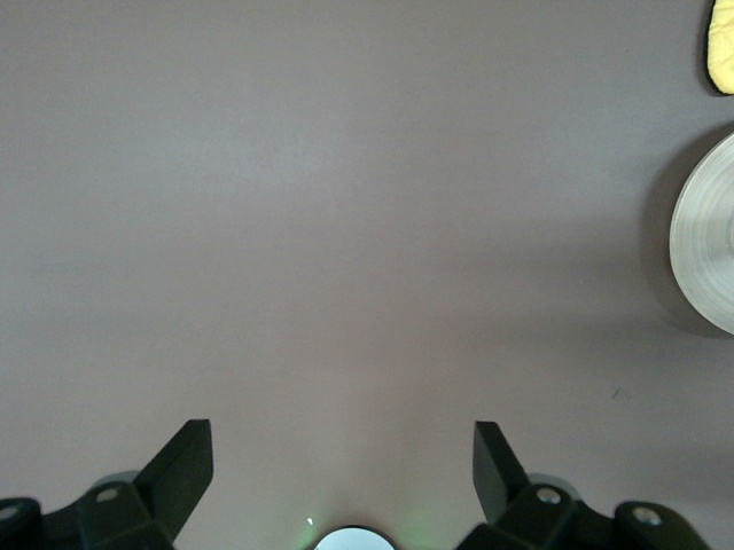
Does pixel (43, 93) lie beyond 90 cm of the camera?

No

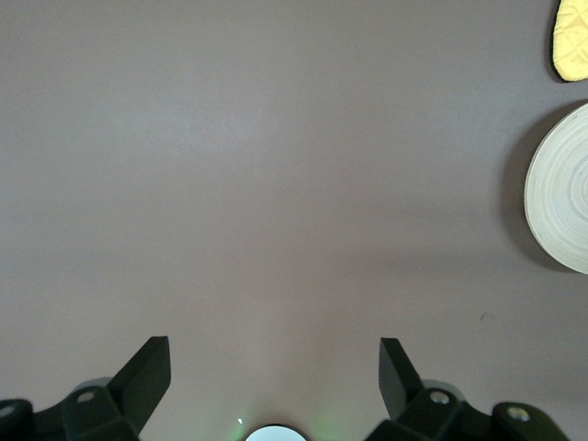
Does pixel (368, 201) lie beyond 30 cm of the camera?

Yes

